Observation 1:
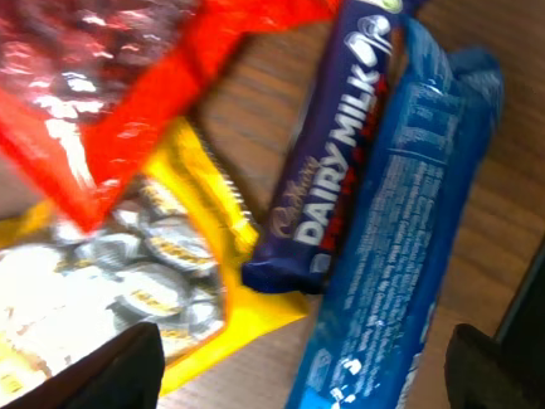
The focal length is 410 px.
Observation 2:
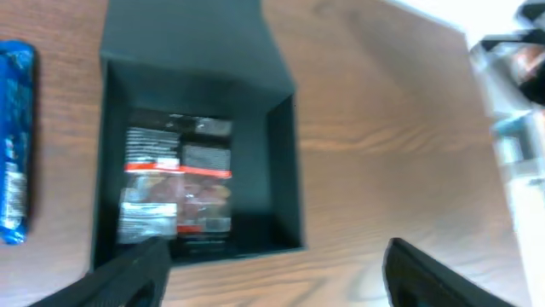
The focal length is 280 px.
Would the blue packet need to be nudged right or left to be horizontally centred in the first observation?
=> left
